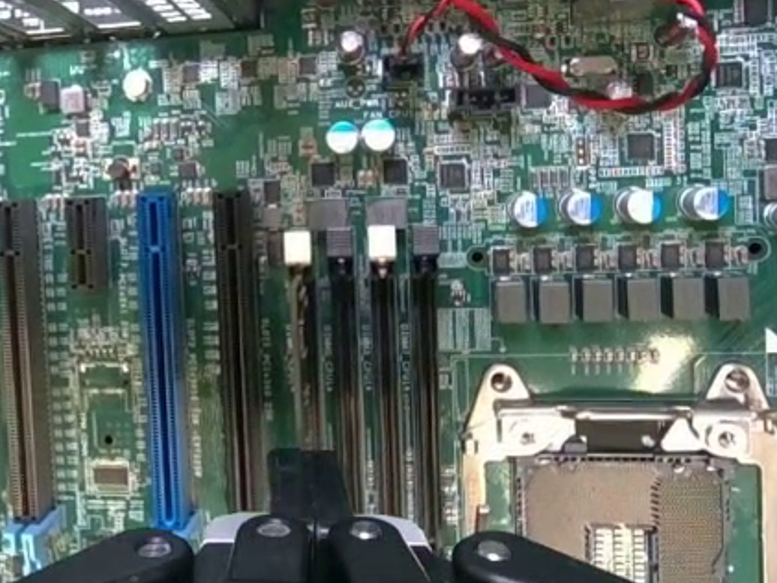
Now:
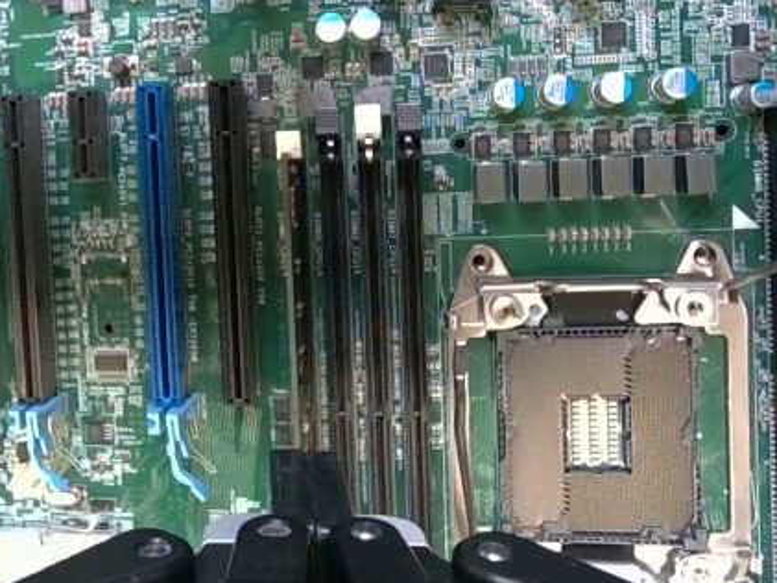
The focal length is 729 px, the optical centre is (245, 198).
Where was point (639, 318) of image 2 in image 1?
[666, 445]
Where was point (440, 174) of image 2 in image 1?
[456, 288]
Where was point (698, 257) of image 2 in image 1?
[729, 381]
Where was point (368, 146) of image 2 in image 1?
[382, 265]
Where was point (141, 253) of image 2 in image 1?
[142, 364]
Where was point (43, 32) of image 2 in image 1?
[39, 130]
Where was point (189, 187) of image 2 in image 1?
[192, 296]
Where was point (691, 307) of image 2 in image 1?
[722, 437]
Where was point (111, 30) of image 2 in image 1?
[111, 130]
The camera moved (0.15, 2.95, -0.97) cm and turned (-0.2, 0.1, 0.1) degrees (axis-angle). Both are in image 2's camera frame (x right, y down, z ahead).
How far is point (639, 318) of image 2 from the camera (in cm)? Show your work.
Match in image 1: (666, 445)
Lens distortion: small
With the camera's turn undone = (666, 445) rotated by (0.2, -0.1, -0.1) degrees = (664, 441)
Parallax in y = 441 − 318 = 123 px
Pixels from centre = 441 − 198 = 243 px
Depth = (focal length × move down − pixels from centre × move ahead) ÷ parallax = (729 × 2.95 − 243 × (-0.97)) ÷ 123 = (2150.55 − (-235.71)) ÷ 123 = 2386.26 ÷ 123 = 19.4 cm
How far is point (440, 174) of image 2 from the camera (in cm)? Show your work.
Match in image 1: (456, 288)
Lens distortion: small
With the camera's turn undone = (456, 288) rotated by (0.2, -0.1, -0.1) degrees = (455, 285)
Parallax in y = 285 − 174 = 111 px
Pixels from centre = 285 − 198 = 87 px
Depth = (focal length × move down − pixels from centre × move ahead) ÷ parallax = (729 × 2.95 − 87 × (-0.97)) ÷ 111 = (2150.55 − (-84.39)) ÷ 111 = 2234.94 ÷ 111 = 20.1 cm
